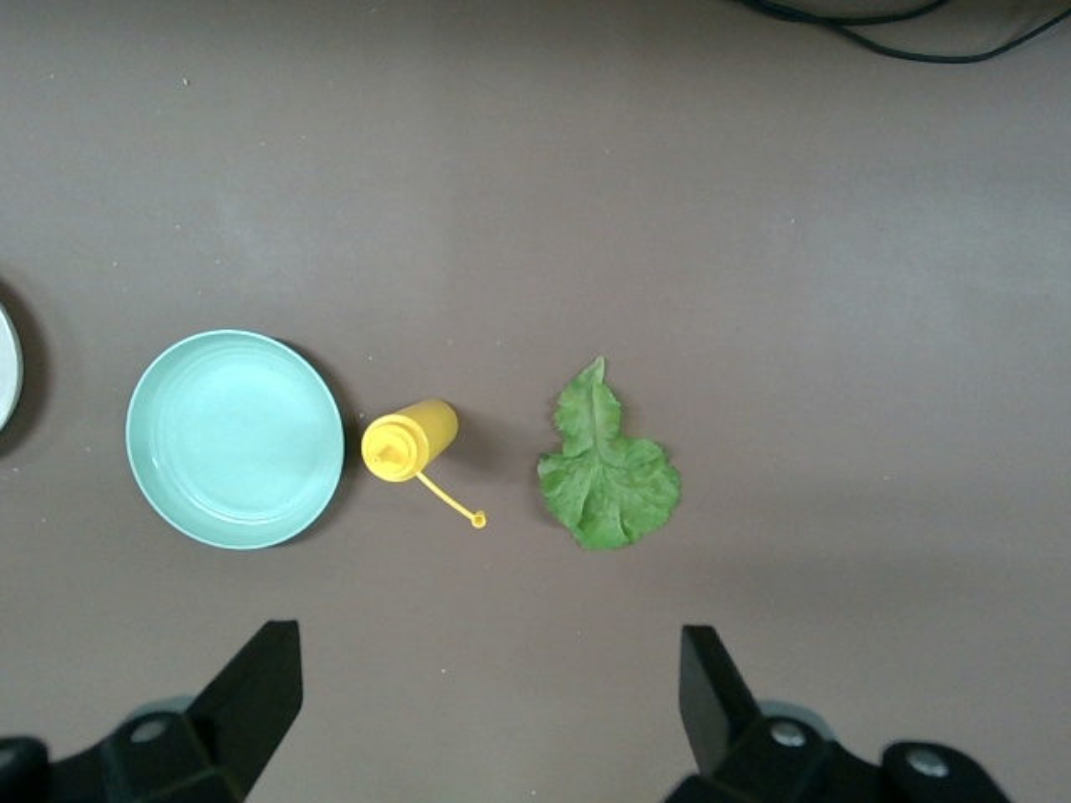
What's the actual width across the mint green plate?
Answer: Approximately 19.8 cm.
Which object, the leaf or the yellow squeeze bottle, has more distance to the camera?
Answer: Probably the leaf.
